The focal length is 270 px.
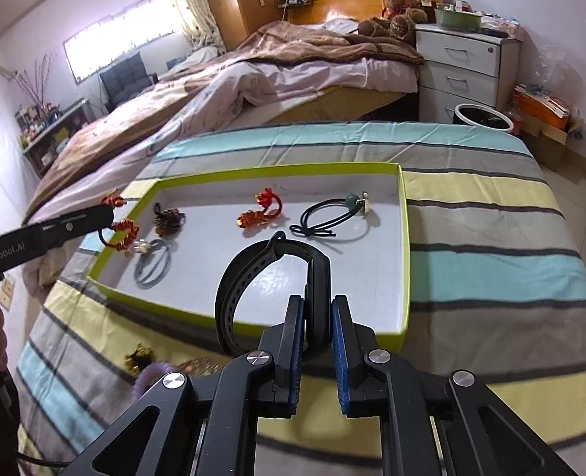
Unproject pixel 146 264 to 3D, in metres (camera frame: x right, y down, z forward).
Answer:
(-0.150, 0.027, 0.250)

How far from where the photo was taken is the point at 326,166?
0.779 ft

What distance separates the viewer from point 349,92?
35.37 inches

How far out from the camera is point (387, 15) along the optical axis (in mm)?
1080

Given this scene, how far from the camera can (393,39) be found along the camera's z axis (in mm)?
937

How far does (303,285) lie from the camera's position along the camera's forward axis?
19.5 cm

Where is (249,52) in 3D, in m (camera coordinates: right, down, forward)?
(-0.352, -1.366, 1.670)

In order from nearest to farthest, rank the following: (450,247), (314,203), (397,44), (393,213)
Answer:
(450,247)
(393,213)
(314,203)
(397,44)

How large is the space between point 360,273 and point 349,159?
152 mm

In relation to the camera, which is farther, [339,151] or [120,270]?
[339,151]

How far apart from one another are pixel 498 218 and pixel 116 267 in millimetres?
375

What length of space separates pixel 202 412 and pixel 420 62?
4.307 feet

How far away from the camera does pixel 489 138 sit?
0.263 m

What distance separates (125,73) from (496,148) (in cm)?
286.2

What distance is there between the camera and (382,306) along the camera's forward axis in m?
0.169

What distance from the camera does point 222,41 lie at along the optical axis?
2.179 m

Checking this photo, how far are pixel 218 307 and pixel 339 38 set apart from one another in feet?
4.510

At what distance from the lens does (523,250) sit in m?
0.161

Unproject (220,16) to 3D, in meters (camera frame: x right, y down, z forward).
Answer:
(-0.750, -2.117, 1.929)

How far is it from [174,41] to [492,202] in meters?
3.084

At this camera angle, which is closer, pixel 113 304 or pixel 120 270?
pixel 113 304

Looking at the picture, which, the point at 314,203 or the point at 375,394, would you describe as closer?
the point at 375,394

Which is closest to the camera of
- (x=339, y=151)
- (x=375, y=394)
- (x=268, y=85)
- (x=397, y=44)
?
(x=375, y=394)
